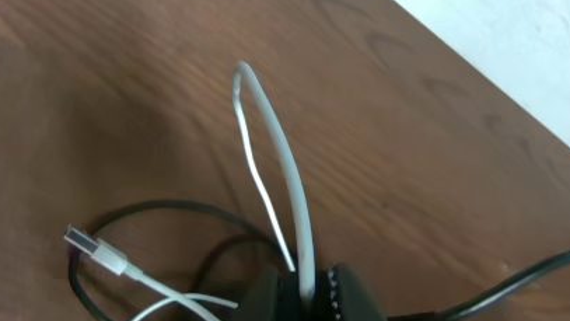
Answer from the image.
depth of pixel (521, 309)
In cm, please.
Roughly 55.3 centimetres from the viewpoint.
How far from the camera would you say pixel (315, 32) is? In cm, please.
49.8 centimetres or so.
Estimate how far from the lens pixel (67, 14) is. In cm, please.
Its depth is about 34.1 centimetres.
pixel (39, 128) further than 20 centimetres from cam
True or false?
True.
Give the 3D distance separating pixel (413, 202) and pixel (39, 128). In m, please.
0.369 metres or so.
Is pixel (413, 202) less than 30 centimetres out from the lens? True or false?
False.
